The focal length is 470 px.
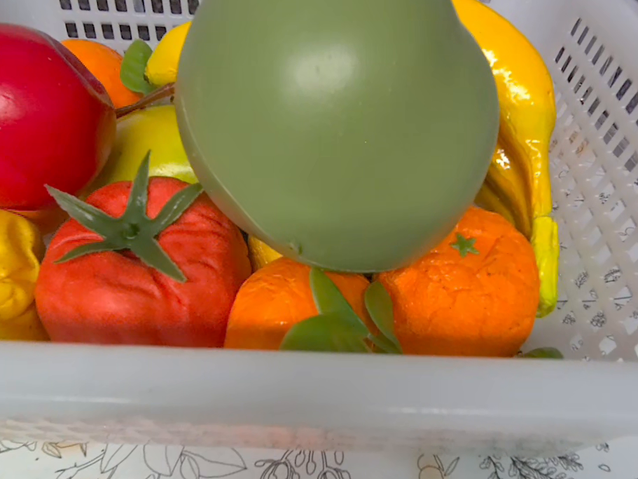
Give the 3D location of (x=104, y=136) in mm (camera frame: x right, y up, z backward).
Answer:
(-82, 37, -190)

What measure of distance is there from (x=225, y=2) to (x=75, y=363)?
8.9 cm

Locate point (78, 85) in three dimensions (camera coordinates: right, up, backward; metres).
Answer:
(-0.087, 0.052, -0.181)

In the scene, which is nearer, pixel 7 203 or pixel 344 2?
pixel 344 2

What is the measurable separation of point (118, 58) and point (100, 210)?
0.445 ft

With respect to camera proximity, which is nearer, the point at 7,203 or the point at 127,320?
the point at 127,320

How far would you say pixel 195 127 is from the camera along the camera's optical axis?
133 mm

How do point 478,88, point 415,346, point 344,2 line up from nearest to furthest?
point 344,2
point 478,88
point 415,346

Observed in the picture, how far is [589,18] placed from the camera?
0.239 metres

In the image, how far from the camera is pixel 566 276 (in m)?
0.215

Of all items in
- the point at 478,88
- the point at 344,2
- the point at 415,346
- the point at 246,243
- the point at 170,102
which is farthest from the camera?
the point at 170,102

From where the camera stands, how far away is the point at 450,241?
0.172 m

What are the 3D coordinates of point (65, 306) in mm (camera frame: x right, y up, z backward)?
(-80, -20, -154)

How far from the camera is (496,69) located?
20.0 centimetres

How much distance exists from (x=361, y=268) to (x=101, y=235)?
0.089m

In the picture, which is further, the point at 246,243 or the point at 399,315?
the point at 246,243

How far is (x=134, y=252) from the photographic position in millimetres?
159

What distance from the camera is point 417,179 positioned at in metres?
0.128

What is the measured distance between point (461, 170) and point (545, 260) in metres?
0.088

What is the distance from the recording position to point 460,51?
0.128 m

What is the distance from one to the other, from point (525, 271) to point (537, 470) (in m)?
0.072

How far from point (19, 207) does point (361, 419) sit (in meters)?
0.156

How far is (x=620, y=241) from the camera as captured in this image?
0.615 ft
